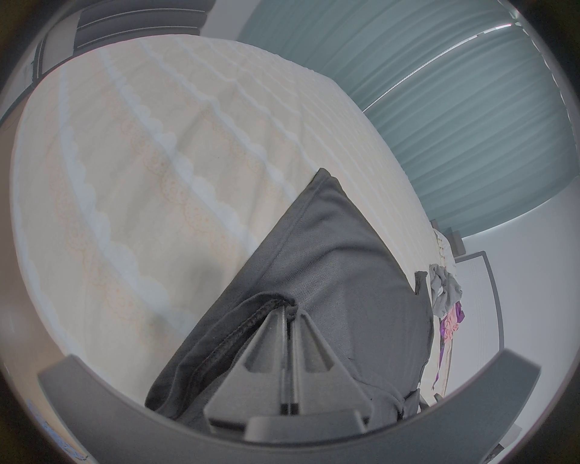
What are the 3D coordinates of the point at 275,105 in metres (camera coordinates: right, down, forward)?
(-0.021, -0.212, 0.218)

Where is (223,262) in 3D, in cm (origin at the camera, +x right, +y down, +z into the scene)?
(-4.7, 2.2, 10.9)

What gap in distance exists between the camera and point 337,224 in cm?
18.3

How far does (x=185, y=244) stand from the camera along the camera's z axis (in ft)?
0.317

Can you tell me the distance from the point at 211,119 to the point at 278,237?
0.477 feet

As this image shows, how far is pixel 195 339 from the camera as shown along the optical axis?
7.9 centimetres

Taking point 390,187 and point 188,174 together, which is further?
point 390,187

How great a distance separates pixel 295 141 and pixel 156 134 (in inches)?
6.85

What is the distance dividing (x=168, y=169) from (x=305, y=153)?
176mm

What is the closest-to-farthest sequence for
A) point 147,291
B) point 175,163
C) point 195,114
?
point 147,291, point 175,163, point 195,114

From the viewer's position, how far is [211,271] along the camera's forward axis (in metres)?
0.102

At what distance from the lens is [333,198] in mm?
196

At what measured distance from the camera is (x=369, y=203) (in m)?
0.289

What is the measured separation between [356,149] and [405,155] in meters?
1.255

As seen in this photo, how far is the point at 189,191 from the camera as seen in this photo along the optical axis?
10.7cm

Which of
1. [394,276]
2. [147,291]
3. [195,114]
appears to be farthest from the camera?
[394,276]

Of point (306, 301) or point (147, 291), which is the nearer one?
point (147, 291)

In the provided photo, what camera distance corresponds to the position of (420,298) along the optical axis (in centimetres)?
31.5

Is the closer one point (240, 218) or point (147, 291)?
point (147, 291)

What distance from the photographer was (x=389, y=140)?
112.0cm

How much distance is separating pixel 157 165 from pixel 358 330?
0.850ft

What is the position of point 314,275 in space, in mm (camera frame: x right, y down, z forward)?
(25, 41, 147)

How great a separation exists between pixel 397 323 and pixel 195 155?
1.222 ft
